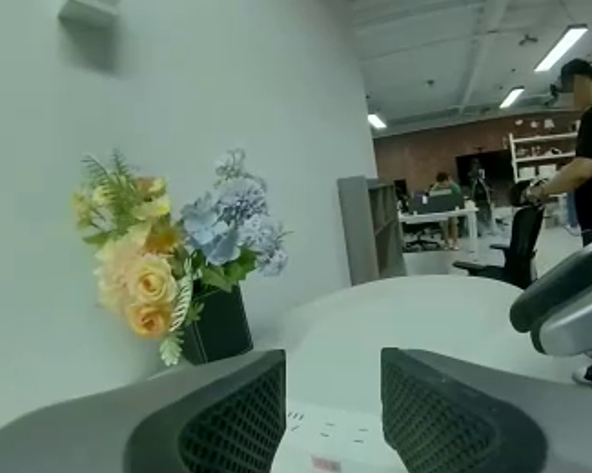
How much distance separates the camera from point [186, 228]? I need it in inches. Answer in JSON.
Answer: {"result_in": 11.4}
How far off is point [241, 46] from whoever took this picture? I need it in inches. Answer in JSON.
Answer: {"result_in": 26.4}
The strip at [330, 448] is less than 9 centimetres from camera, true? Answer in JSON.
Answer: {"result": false}
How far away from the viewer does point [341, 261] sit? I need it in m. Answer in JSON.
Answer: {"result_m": 1.252}
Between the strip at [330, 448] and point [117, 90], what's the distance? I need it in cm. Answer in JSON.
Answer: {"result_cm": 55.6}
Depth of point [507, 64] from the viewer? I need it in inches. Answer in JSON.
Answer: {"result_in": 120.0}
